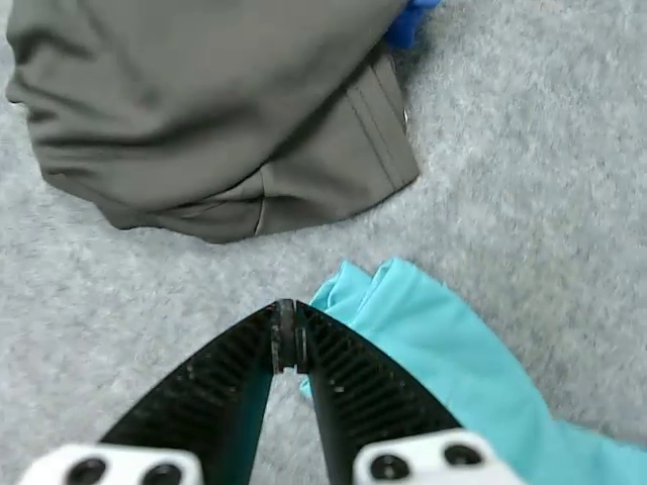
What's the depth of point [19, 170] in this frame? Answer in mm.
around 255 mm

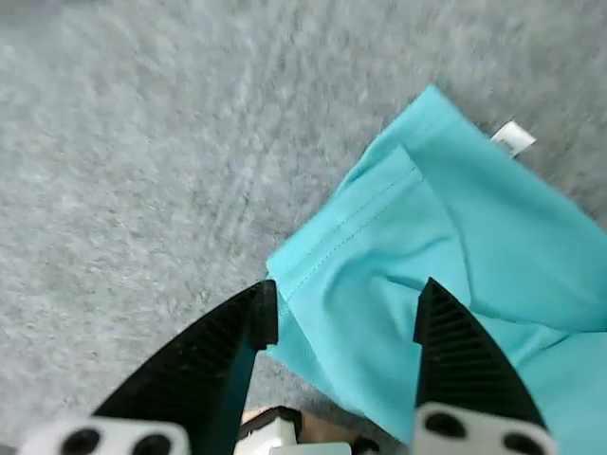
What's the depth of point [312, 108] in this frame? Answer in mm.
around 182 mm

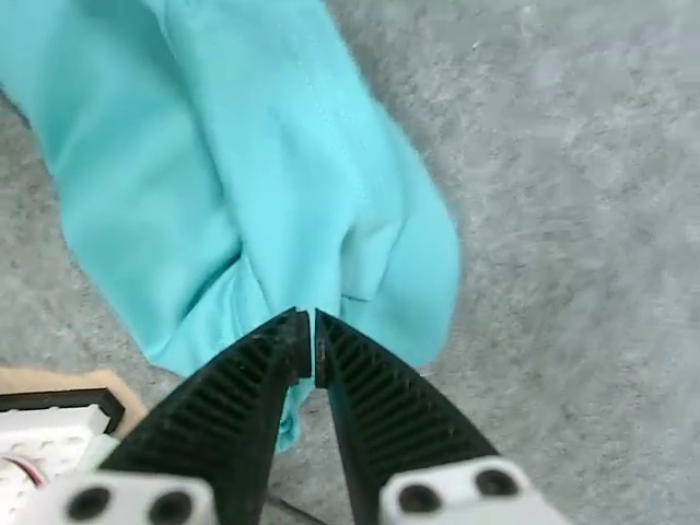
What's the depth of point [382, 468] in this frame? Answer in mm.
around 84 mm

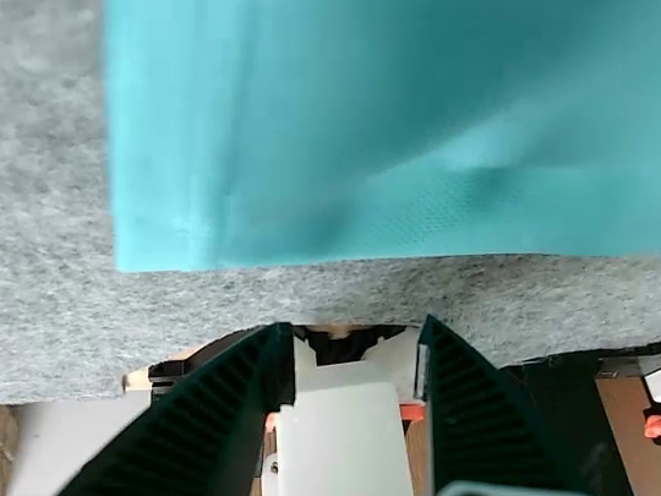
What's the depth of point [105, 310] in this frame? Answer in mm.
around 180 mm

